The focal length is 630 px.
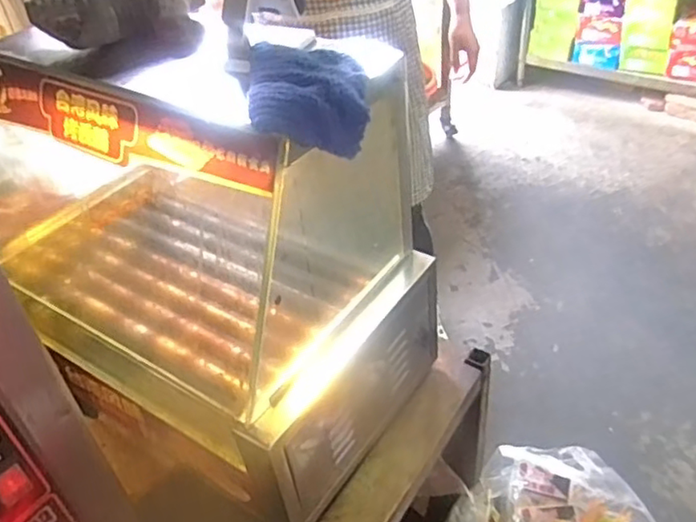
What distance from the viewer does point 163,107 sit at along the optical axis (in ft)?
1.981

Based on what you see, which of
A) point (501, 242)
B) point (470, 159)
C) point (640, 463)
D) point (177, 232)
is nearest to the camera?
point (177, 232)

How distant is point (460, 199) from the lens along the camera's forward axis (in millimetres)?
2420

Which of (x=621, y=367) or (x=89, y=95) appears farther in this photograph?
(x=621, y=367)

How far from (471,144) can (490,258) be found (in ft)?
2.320

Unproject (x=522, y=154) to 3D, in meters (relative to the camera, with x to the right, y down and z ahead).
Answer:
(0.752, -0.459, 2.682)

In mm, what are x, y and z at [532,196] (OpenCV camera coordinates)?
(724, -252, 2445)

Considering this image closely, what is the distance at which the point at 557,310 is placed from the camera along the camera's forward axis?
6.449 feet

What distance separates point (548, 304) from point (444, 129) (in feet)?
3.524

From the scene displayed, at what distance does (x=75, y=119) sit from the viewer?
694 mm

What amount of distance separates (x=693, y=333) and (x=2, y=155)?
73.16 inches

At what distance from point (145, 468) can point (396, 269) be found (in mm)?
458

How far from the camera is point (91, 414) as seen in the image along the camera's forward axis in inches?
35.59

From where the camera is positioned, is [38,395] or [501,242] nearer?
[38,395]

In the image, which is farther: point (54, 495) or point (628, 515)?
point (628, 515)

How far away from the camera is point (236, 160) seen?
0.570 metres

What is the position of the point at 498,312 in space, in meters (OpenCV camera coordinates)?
(0.483, 0.164, 1.995)

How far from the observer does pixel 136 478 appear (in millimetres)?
874

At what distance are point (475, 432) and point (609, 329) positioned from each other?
984mm

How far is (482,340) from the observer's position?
6.243 ft

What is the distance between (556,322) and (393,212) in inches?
53.00

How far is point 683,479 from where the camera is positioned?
1.553 m

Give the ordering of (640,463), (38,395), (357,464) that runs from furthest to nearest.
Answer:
(640,463), (357,464), (38,395)
